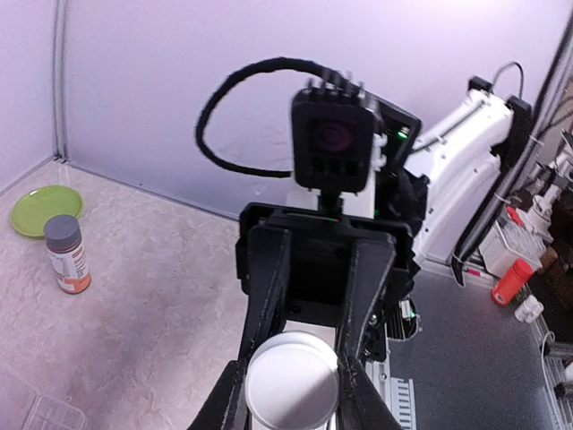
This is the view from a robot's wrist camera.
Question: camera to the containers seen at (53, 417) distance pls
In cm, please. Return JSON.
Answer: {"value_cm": 23.7}

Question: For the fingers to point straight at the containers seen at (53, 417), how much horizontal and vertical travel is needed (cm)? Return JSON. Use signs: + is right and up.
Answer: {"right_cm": -26.8, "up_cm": -22.4}

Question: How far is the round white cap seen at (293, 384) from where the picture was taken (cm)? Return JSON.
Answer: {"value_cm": 8.0}

